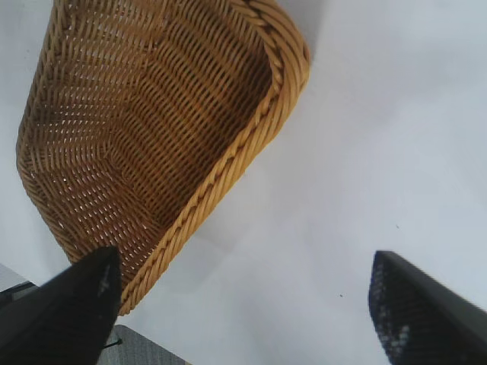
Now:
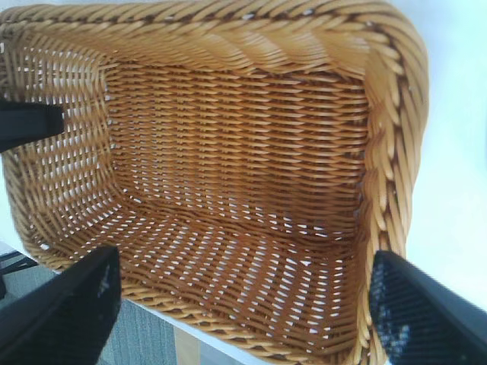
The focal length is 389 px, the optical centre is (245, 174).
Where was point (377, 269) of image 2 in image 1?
on the gripper
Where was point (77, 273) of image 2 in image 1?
on the gripper
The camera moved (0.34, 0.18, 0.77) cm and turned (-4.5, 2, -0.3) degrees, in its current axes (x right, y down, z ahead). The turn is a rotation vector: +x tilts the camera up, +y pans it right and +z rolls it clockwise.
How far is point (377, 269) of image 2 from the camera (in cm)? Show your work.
Match in image 1: it moves with the camera, so can't triangulate
Estimated depth ≈ 11.6 cm
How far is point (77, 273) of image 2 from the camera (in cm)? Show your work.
Match in image 1: it moves with the camera, so can't triangulate
Estimated depth ≈ 9.8 cm
